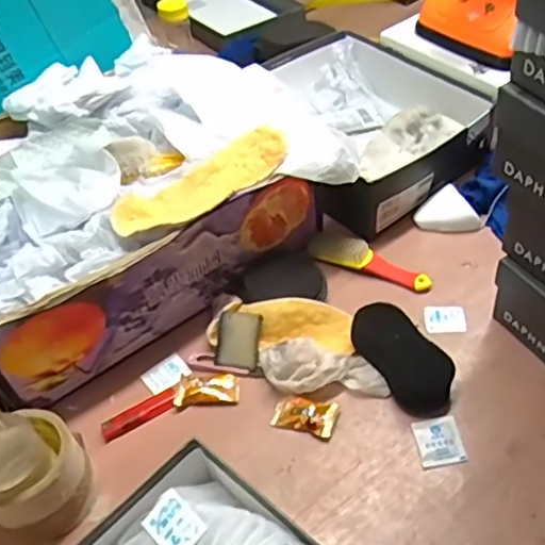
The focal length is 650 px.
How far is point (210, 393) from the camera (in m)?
0.669
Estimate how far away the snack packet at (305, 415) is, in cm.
65.3
